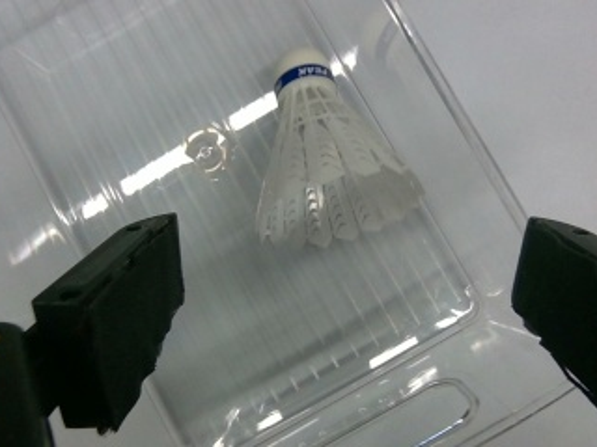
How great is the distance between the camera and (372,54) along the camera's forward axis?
18.8 centimetres

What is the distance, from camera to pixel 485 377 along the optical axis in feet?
0.594

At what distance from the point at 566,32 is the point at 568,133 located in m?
0.048

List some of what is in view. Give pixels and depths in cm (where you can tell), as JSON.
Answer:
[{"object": "shuttlecock", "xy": [327, 168]}, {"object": "tray", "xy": [105, 112], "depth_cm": 19.5}]

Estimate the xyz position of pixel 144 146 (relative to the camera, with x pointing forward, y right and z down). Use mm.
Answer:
(194, -73, -37)

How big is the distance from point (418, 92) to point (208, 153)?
0.337ft

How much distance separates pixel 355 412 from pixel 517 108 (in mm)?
159

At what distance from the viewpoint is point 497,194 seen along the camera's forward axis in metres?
0.183

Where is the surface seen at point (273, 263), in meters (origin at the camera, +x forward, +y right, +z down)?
(0.187, -0.011, 0.018)

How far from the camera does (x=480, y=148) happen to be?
7.25 inches

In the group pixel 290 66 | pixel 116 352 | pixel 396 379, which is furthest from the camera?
pixel 396 379

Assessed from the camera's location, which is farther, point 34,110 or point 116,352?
point 34,110

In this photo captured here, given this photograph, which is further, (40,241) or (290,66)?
(40,241)

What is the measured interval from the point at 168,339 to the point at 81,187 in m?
0.083

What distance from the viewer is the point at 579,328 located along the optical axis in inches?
3.03

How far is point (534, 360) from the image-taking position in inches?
7.09

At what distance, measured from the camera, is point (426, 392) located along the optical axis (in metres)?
0.182

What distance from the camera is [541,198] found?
18.2 cm
